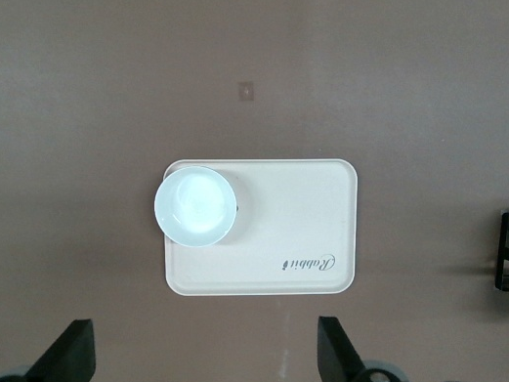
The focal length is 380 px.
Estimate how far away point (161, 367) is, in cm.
63.1
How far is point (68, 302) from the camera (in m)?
0.616
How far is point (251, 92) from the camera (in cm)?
58.9
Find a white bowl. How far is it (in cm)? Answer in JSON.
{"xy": [194, 197], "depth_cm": 58.6}
